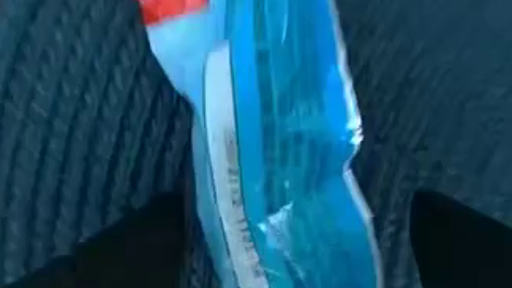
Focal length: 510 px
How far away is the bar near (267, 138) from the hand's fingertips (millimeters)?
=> 27 millimeters
